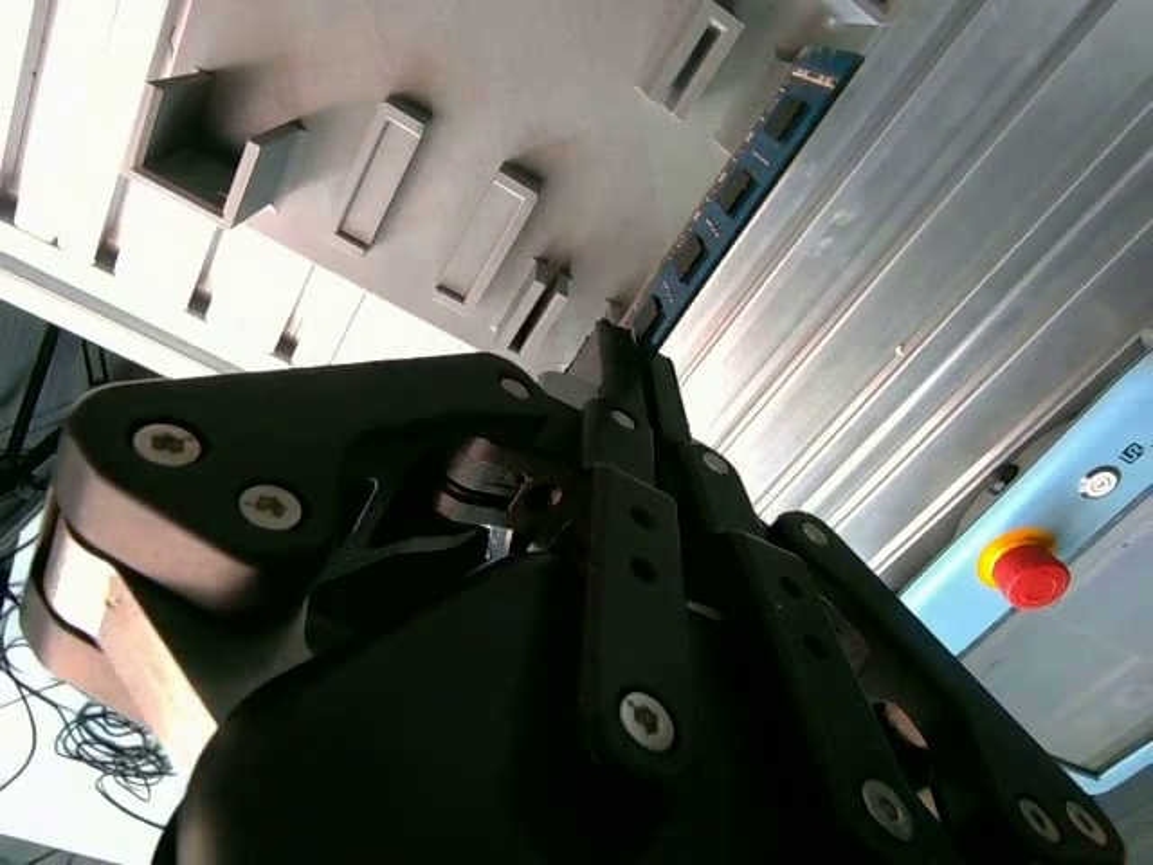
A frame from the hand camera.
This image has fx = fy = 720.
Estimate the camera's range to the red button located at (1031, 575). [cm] Its depth is about 31.2 cm.
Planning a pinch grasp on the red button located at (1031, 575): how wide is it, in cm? Best guess: 3.0 cm.
